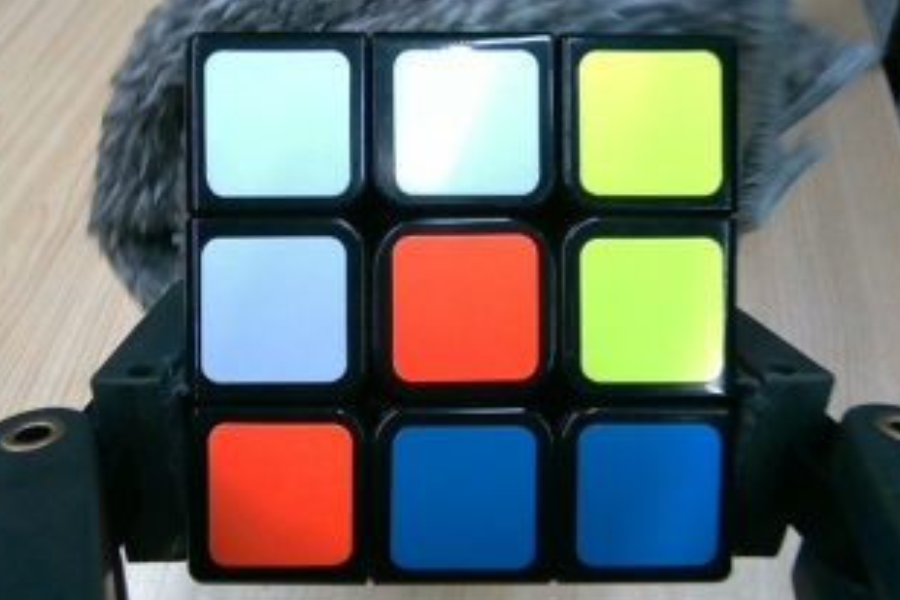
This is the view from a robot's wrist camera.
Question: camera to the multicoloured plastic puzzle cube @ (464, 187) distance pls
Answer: 7.3 centimetres.

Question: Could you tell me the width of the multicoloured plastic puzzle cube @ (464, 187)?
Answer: 6.4 centimetres.

